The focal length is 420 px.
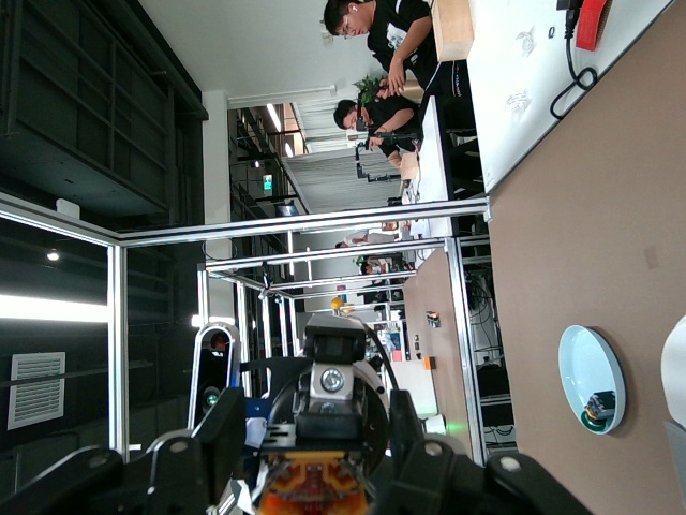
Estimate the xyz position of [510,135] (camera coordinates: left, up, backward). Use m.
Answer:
(-0.409, 0.306, -1.024)

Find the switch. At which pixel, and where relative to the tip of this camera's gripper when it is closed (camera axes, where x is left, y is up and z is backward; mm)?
[601,406], offset (-429, -180, -507)

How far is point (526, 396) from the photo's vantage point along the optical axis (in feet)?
3.562

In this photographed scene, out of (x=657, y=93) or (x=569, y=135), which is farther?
(x=569, y=135)

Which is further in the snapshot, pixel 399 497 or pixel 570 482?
pixel 570 482

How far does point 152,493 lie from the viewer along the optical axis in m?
0.093

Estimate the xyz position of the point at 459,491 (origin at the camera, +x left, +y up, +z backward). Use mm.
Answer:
(-29, -58, -103)

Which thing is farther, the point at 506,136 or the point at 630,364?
the point at 506,136

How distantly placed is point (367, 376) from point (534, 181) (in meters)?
0.865

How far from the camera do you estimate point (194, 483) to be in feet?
0.318

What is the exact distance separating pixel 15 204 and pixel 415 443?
1.158 meters

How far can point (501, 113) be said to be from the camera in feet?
3.532

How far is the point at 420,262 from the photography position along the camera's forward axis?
2843 mm

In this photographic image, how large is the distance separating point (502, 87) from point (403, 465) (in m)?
1.126

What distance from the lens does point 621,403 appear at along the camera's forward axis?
64.0 cm

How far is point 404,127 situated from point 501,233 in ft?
5.509

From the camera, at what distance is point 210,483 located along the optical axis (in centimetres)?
12.0

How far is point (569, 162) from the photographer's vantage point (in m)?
0.758

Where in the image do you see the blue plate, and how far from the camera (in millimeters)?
(584, 377), 757 millimeters
